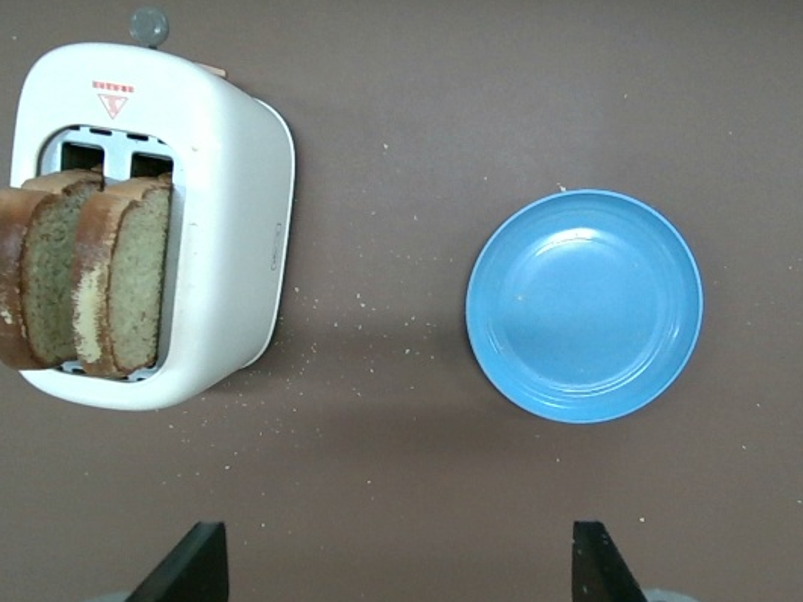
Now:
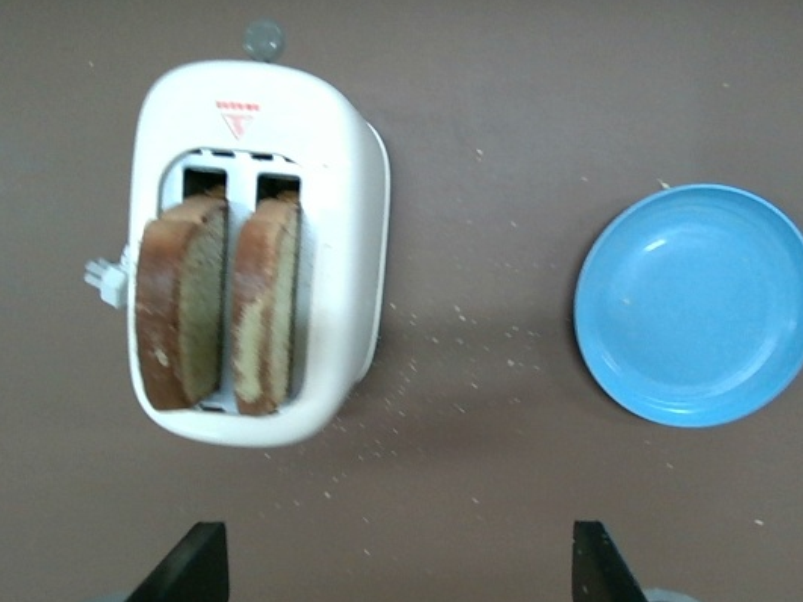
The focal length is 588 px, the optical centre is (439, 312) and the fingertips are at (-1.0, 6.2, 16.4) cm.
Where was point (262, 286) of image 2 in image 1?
[100, 255]
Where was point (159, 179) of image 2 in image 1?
[37, 152]
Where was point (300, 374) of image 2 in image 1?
[167, 343]
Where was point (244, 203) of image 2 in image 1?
[119, 179]
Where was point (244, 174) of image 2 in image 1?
[119, 152]
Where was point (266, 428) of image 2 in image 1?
[130, 392]
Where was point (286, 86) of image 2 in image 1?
[160, 71]
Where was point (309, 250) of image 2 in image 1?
[178, 227]
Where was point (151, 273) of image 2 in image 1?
out of view
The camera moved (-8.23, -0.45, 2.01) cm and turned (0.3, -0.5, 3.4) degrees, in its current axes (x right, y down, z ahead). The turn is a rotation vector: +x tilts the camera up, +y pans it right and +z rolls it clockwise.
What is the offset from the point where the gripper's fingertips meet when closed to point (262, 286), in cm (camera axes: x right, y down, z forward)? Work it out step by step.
In image 1: (100, 255)
Lens distortion: small
With the camera's turn undone = (100, 255) rotated by (-0.3, 0.5, -3.4) degrees = (104, 278)
Parallax in x = 104 - 262 = -158 px
Pixels from centre = 104 - 439 = -335 px
Depth = (focal length · move right - pixels from centre · move ahead) / parallax = (588 · (-8.23) - (-335) · 2.01) / (-158) = (-4839.24 - (-673.35)) / (-158) = -4165.89 / (-158) = 26.4 cm
Right of the camera = (x - centre x) · depth / focal length = (262 - 439) · 26.4 / 588 = -7.9 cm
Down from the camera = (y - centre y) · depth / focal length = (286 - 312) · 26.4 / 588 = -1.2 cm
Offset = (right, down, depth) - fingertips = (-7.9, -1.2, 26.4) - (-1.0, 6.2, 16.4) = (-6.9, -7.4, 10.0) cm
Between the fingers? no
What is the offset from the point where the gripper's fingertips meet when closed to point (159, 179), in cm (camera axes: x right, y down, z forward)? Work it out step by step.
In image 1: (37, 152)
Lens distortion: small
With the camera's turn undone = (37, 152) rotated by (-0.3, 0.5, -3.4) degrees = (36, 180)
Parallax in x = 36 - 159 = -123 px
Pixels from centre = 36 - 439 = -403 px
Depth = (focal length · move right - pixels from centre · move ahead) / parallax = (588 · (-8.23) - (-403) · 2.01) / (-123) = (-4839.24 - (-810.03)) / (-123) = -4029.21 / (-123) = 32.8 cm
Right of the camera = (x - centre x) · depth / focal length = (159 - 439) · 32.8 / 588 = -15.6 cm
Down from the camera = (y - centre y) · depth / focal length = (179 - 312) · 32.8 / 588 = -7.4 cm
Offset = (right, down, depth) - fingertips = (-15.6, -7.4, 32.8) - (-1.0, 6.2, 16.4) = (-14.6, -13.6, 16.4) cm
Between the fingers? no
